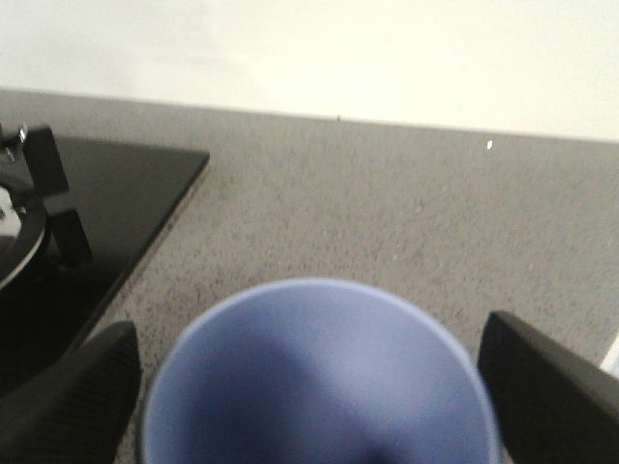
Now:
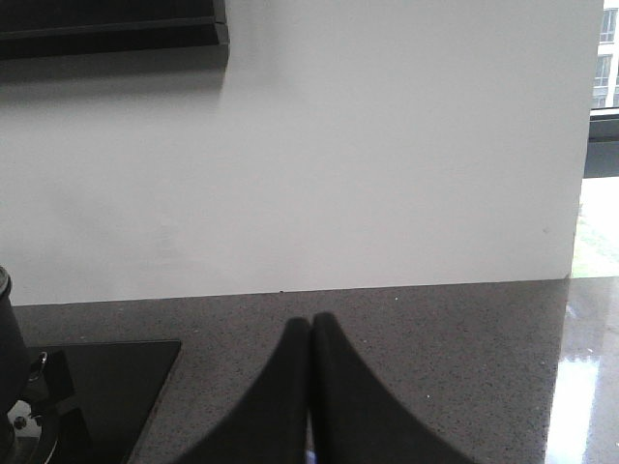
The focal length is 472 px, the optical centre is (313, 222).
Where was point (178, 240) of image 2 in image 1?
[214, 25]
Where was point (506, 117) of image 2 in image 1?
out of view
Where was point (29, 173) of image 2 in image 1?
out of view
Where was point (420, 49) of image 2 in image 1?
out of view
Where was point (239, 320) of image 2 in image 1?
[283, 141]
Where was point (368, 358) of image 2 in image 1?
[449, 208]
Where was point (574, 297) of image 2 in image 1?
out of view
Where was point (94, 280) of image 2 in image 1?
[108, 68]
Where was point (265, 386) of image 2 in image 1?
on the gripper
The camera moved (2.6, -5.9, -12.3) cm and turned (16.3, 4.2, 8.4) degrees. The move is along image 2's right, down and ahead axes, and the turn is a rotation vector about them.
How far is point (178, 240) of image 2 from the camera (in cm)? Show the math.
In image 1: (214, 25)
Lens distortion: small
Without the rotation = (214, 25) rotated by (-16.3, -4.2, -8.4) degrees = (168, 185)
Shift in y = 185 − 240 = -55 px
Pixels from centre = 185 − 222 = -37 px
Depth = (focal length × move down − pixels from centre × move ahead) / shift = (472 × (-5.9) − (-37) × (-12.3)) / (-55) = (-2784.8 − 455.1) / (-55) = -3239.9 / (-55) = 58.9 cm
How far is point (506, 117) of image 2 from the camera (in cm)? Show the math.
In image 1: out of view, so can't triangulate
Depth by eye ≈ 55.3 cm
